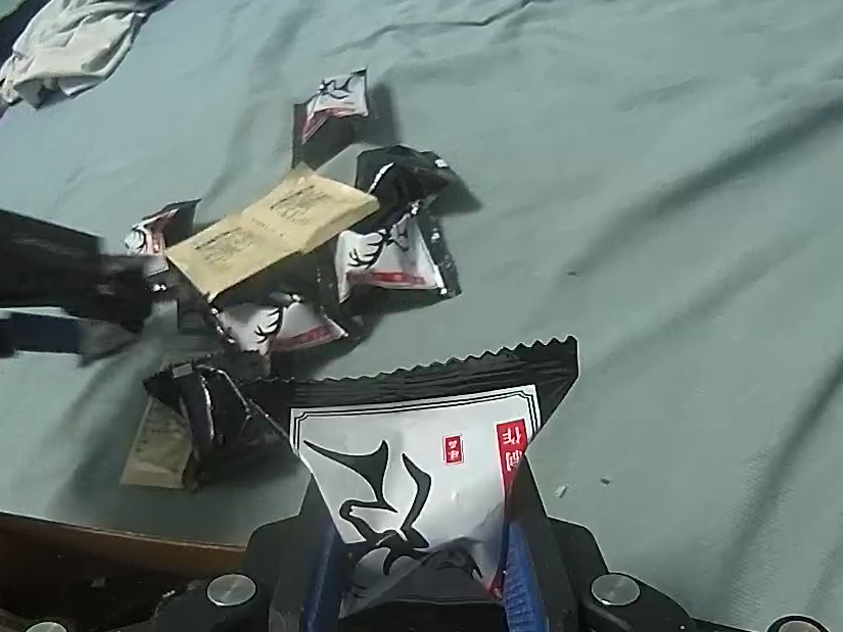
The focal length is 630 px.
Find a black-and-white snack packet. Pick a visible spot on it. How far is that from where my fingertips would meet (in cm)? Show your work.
Where the fingertips would meet: pixel (425, 486), depth: about 12.9 cm
Black-and-white snack packet: pixel (411, 455), depth: about 10.2 cm
Ahead = object depth - fingertip depth = 10.2 - 12.9 = -2.7 cm
Right of the fingertips: about -0.3 cm
Down from the fingertips: about -1.3 cm
Straight-line distance = sqrt(ahead^2 + right^2 + down^2) = sqrt((-2.7)^2 + (-0.3)^2 + (-1.3)^2) = 3.0 cm
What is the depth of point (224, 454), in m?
0.249
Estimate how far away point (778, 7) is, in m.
0.339
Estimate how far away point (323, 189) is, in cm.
31.8
